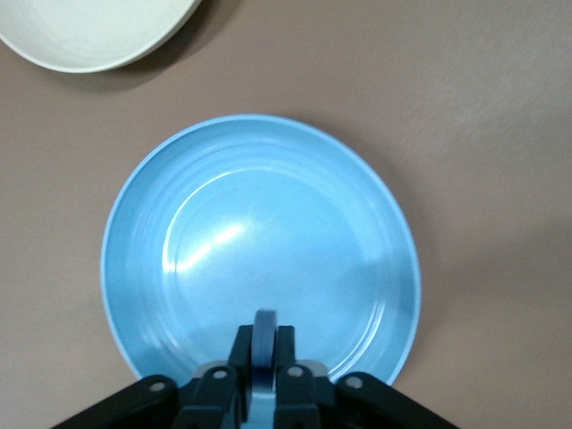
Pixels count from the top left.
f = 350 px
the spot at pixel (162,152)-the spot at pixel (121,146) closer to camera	spot at pixel (162,152)
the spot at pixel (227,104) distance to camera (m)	0.232
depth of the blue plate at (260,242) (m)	0.224
